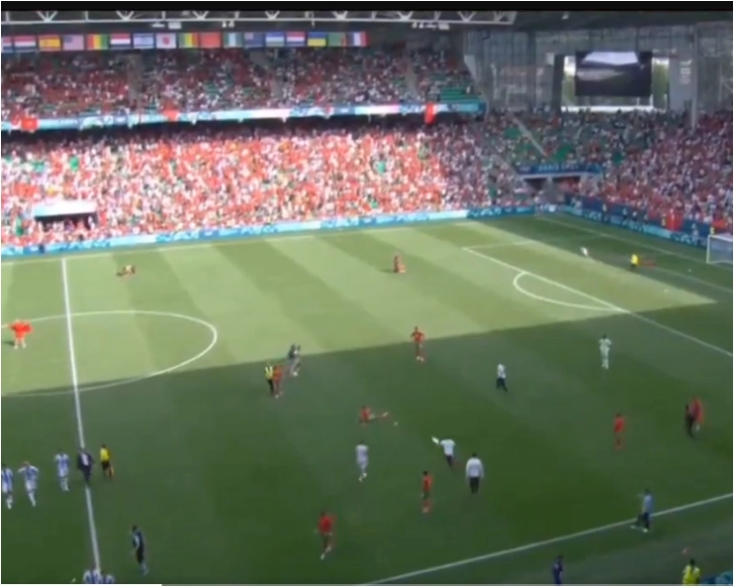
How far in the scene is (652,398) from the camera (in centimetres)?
2561

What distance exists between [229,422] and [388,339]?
8.36 metres

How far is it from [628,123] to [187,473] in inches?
1952

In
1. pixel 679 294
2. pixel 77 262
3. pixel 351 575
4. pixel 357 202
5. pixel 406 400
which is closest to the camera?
pixel 351 575

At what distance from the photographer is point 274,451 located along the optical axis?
2294 cm

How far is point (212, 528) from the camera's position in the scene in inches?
763

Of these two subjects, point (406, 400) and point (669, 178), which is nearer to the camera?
point (406, 400)

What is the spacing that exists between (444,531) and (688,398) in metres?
9.64

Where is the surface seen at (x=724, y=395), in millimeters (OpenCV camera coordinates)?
(9366, 2663, 25656)

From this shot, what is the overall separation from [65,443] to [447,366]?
1099 centimetres

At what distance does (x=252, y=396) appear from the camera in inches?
1056

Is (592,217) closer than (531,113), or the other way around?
(592,217)

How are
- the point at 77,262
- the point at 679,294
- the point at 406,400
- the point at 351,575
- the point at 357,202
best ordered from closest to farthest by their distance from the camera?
1. the point at 351,575
2. the point at 406,400
3. the point at 679,294
4. the point at 77,262
5. the point at 357,202

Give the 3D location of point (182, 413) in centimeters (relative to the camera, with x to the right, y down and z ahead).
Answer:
(-483, 315, 2556)

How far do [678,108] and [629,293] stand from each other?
30592 mm

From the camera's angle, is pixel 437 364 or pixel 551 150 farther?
pixel 551 150

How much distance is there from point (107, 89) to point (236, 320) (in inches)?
1229

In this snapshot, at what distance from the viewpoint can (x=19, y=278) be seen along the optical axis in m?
44.3

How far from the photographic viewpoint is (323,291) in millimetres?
39219

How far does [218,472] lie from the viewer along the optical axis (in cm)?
2189

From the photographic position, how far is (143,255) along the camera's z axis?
162 ft

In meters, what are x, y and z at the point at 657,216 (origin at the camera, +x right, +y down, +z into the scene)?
(14.66, -3.88, 49.50)

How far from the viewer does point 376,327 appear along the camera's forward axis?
109ft
